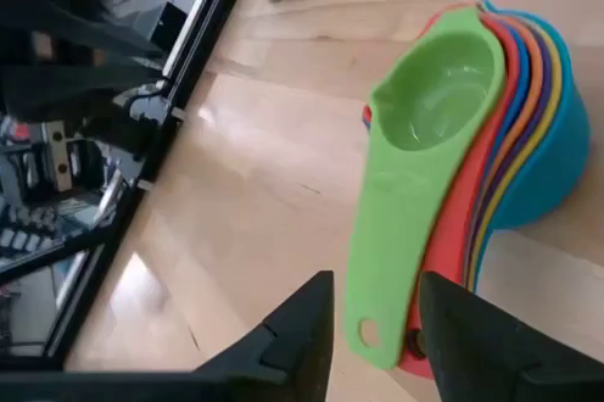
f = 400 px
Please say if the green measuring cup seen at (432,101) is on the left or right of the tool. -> My answer: right.
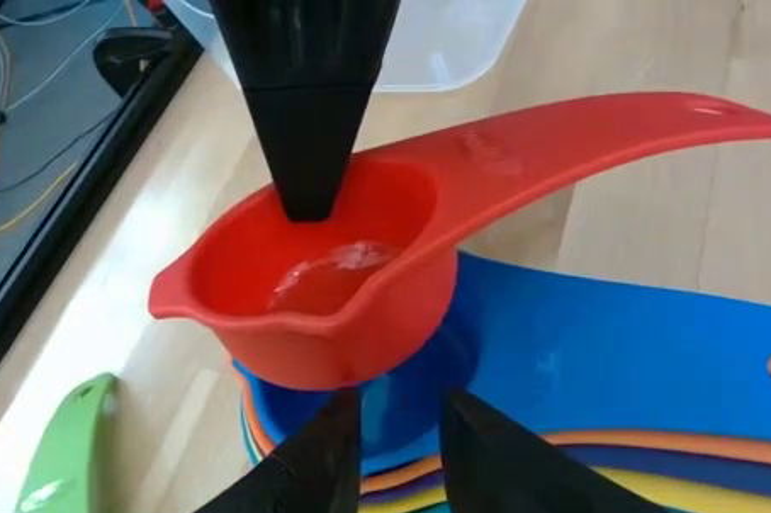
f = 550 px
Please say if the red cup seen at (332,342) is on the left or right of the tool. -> My answer: left.
